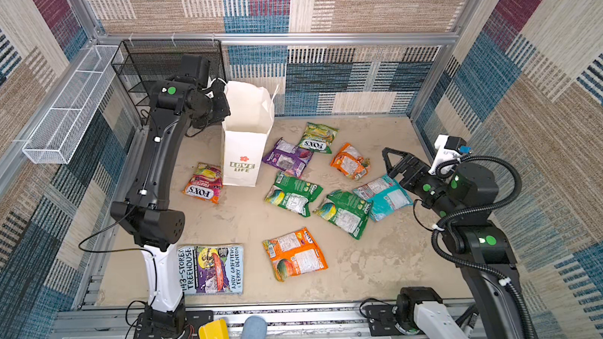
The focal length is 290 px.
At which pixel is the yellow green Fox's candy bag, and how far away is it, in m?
(316, 137), 1.127 m
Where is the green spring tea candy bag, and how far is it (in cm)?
(290, 192), 97.0 cm
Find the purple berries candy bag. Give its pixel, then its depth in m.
(290, 158), 1.072 m
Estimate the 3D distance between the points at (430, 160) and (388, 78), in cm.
37.1
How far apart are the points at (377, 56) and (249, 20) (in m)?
0.496
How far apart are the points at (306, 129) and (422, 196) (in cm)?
62.9
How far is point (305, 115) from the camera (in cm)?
128.6
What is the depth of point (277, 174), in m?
1.040
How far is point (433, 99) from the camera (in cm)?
115.0
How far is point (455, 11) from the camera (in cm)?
94.2
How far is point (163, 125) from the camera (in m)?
0.516
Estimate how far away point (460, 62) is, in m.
0.987
